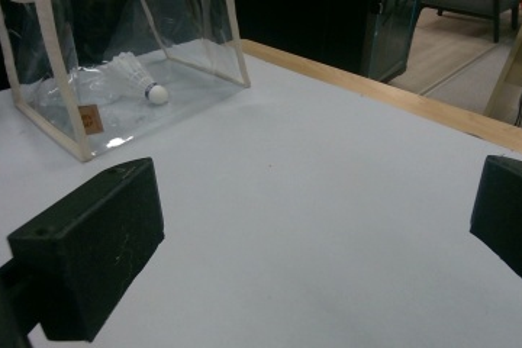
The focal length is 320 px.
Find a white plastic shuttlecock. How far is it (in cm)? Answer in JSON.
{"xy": [126, 68], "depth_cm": 43.0}
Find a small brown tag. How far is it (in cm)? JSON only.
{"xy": [87, 110], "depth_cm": 32.6}
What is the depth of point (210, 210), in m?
0.284
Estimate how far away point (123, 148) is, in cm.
35.9
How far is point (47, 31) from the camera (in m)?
0.281
